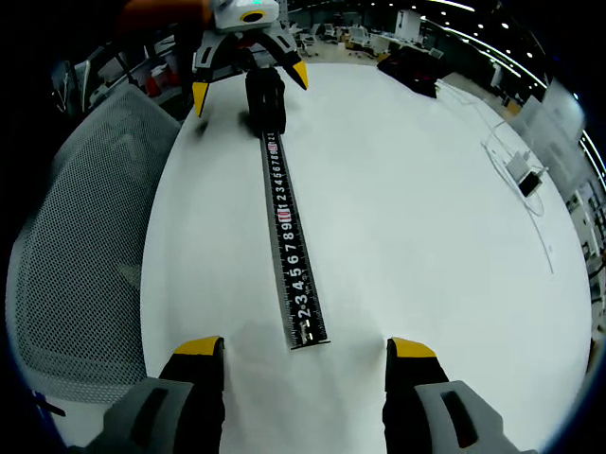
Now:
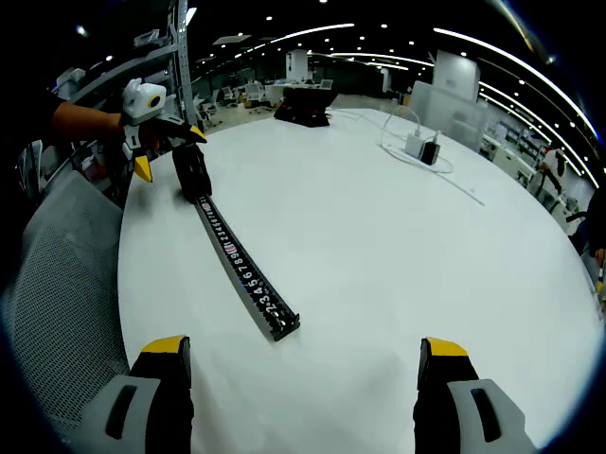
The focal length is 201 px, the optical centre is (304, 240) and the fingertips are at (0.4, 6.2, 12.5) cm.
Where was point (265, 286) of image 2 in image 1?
[308, 283]
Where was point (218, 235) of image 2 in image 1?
[274, 191]
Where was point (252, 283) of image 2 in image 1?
[294, 272]
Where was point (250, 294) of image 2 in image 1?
[287, 287]
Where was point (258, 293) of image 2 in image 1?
[297, 289]
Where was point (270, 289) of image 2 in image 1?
[311, 291]
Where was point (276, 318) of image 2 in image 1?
[305, 329]
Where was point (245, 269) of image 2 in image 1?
[293, 249]
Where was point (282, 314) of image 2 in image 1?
[313, 326]
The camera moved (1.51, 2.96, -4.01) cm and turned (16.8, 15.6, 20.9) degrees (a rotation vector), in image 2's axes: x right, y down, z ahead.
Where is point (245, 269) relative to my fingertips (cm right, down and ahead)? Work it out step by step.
In image 1: (293, 249)
Lens distortion: small
Corrected for the turn = (293, 249) rotated by (-16.8, -15.6, -20.9) degrees = (250, 326)
Parallax in y = 326 - 269 = 57 px
Pixels from centre = 326 - 240 = 86 px
Depth = (focal length * move down - pixels from centre * move ahead) / parallax = (201 * 2.96 - 86 * (-4.01)) / 57 = (594.96 - (-344.86)) / 57 = 939.82 / 57 = 16.5 cm
Right of the camera ≈ -5.0 cm
Down from the camera ≈ 2.5 cm
From the fingertips = (right, down, depth) - fingertips = (-5.0, 2.5, 16.5) - (0.4, 6.2, 12.5) = (-5.4, -3.7, 4.0) cm
Would closing now pinch that exact spot? no
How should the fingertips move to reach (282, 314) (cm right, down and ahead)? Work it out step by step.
In image 1: (313, 326)
Lens distortion: small
Corrected for the turn = (313, 326) rotated by (-16.8, -15.6, -20.9) degrees = (304, 407)
Parallax in y = 407 - 314 = 93 px
Pixels from centre = 407 - 240 = 167 px
Depth = (focal length * move down - pixels from centre * move ahead) / parallax = (201 * 2.96 - 167 * (-4.01)) / 93 = (594.96 - (-669.67)) / 93 = 1264.63 / 93 = 13.6 cm
Right of the camera ≈ -1.6 cm
Down from the camera ≈ 5.3 cm
From the fingertips = (right, down, depth) - fingertips = (-1.6, 5.3, 13.6) - (0.4, 6.2, 12.5) = (-2.0, -0.9, 1.1) cm
Would closing now pinch that exact spot? maybe
